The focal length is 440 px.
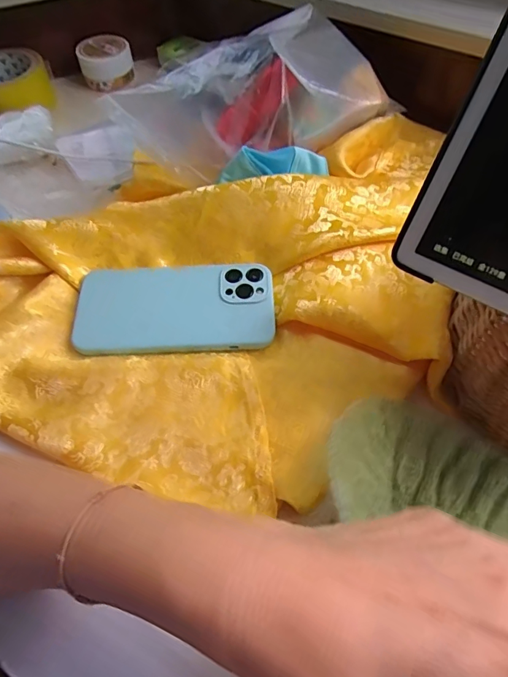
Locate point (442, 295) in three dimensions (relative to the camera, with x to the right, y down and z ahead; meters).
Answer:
(0.145, -0.033, 0.338)

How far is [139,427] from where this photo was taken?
0.310m

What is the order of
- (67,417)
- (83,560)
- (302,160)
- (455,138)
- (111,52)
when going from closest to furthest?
(83,560) < (455,138) < (67,417) < (302,160) < (111,52)

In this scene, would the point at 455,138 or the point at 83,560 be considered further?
the point at 455,138

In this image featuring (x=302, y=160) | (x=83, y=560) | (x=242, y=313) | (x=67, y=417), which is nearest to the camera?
(x=83, y=560)

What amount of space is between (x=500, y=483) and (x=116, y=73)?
616 millimetres

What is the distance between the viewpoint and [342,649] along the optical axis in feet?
0.407

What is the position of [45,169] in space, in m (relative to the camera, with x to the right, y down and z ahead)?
(-0.235, -0.190, 0.496)

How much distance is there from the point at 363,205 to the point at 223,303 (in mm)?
159

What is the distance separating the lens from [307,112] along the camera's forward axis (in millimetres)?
427

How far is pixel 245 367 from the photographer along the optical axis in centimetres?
34.0

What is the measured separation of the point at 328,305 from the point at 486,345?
0.371 feet

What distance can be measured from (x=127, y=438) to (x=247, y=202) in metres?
0.227

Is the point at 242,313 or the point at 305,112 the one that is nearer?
the point at 242,313

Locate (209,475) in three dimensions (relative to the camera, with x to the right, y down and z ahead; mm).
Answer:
(-30, 91, 293)

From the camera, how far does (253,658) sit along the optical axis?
131mm

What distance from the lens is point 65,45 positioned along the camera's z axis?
58.4 centimetres

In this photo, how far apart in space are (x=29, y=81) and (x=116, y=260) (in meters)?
0.309

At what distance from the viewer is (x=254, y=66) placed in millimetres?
388

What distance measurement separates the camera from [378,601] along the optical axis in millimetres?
131

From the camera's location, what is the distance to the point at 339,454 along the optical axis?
0.232 metres

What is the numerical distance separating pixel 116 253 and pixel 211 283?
0.308 ft

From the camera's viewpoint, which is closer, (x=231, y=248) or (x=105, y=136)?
(x=231, y=248)
